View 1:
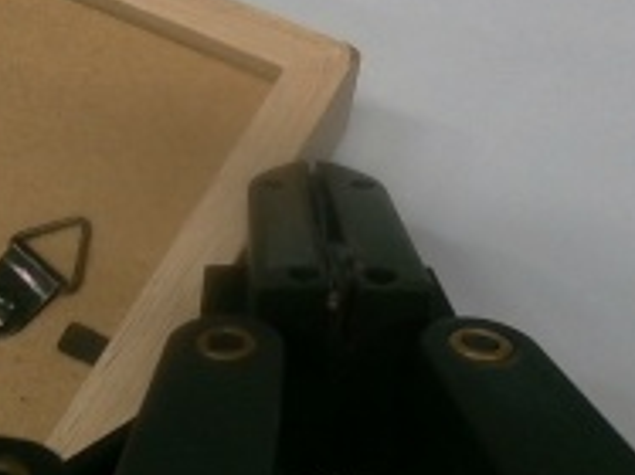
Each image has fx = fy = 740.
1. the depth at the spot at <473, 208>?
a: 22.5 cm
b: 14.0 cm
b
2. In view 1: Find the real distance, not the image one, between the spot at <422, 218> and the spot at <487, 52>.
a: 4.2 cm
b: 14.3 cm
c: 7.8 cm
a
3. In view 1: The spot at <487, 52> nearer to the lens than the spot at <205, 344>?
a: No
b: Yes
a
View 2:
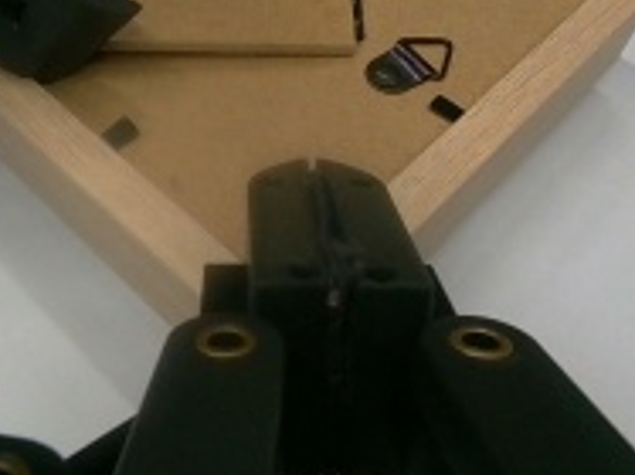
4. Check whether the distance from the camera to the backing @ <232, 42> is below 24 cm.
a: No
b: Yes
b
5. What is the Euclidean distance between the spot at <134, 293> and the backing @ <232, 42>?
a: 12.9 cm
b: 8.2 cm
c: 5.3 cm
c
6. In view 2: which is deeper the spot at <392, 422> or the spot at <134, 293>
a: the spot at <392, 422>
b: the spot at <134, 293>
b
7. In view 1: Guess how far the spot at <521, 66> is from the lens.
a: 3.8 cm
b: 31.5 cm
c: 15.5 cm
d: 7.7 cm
c
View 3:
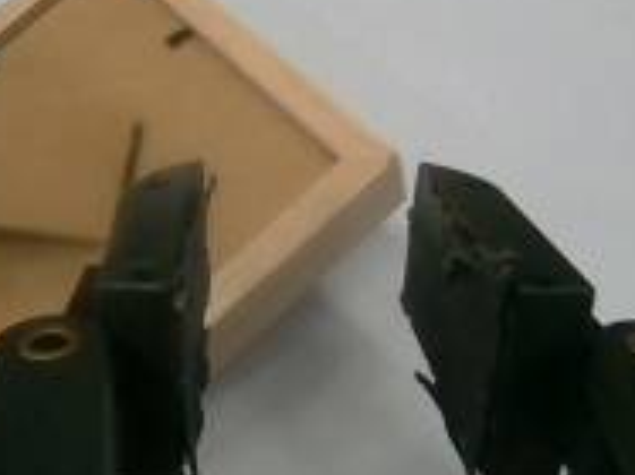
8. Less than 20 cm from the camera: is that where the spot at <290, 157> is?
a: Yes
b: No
a
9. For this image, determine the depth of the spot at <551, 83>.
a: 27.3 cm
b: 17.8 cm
a
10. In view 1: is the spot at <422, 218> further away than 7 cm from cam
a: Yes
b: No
a
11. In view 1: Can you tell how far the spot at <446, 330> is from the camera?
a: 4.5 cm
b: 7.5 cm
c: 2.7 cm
b
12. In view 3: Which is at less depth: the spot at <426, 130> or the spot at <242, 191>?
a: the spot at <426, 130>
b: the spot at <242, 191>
b
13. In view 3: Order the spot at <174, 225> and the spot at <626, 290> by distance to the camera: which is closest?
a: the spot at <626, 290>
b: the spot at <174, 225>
b
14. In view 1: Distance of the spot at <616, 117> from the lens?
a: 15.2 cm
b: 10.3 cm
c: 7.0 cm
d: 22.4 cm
a
